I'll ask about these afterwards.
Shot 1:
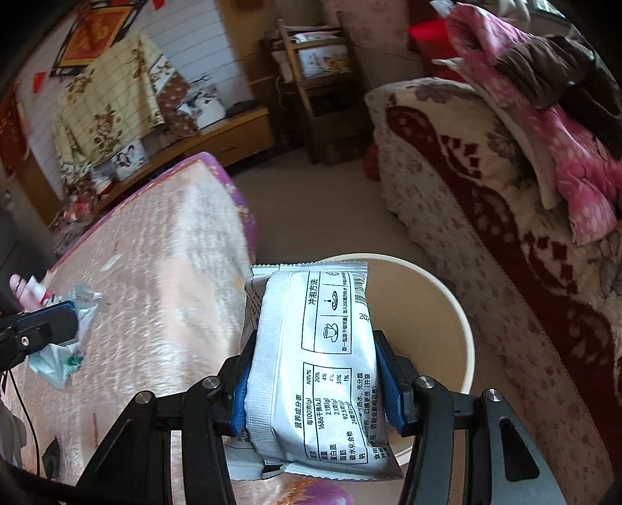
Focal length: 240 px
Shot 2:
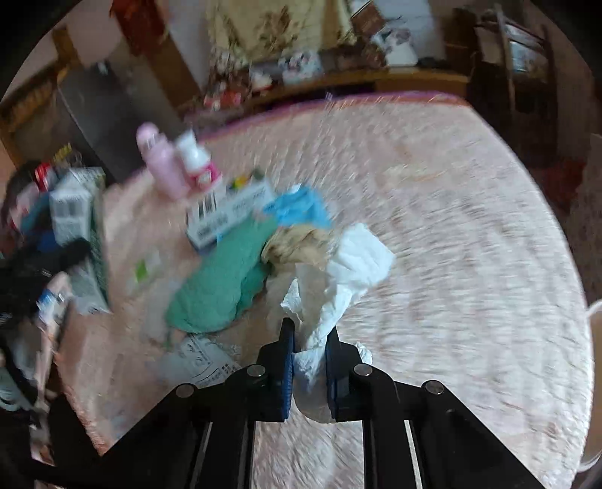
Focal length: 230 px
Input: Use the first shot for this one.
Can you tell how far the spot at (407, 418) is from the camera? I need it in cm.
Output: 6.1 cm
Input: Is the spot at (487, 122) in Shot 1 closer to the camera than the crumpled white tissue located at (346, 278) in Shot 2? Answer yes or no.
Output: no
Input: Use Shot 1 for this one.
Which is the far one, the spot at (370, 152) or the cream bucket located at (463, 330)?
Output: the spot at (370, 152)
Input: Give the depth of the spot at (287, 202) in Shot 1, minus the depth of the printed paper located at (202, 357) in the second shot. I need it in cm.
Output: 95.9 cm
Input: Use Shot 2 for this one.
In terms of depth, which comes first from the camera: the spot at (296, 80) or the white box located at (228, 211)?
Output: the white box located at (228, 211)
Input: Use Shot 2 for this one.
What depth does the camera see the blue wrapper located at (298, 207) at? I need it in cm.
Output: 21.9 cm
